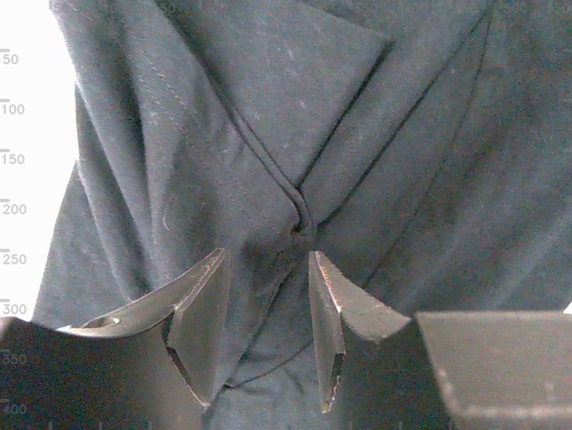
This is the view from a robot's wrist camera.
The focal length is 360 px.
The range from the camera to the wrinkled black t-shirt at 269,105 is 15.2 cm.
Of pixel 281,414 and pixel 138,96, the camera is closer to pixel 138,96.
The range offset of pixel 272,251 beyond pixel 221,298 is 2.5 cm.
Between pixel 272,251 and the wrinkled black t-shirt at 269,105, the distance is 6.7 cm.
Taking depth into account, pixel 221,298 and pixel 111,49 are 10.6 cm apart.
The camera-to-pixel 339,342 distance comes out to 8.6 cm.
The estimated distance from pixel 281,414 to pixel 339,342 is 14.9 cm.
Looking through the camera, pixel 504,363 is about 3.2 cm away.
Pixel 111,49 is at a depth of 13.5 cm.
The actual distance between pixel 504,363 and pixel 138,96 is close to 14.9 cm.
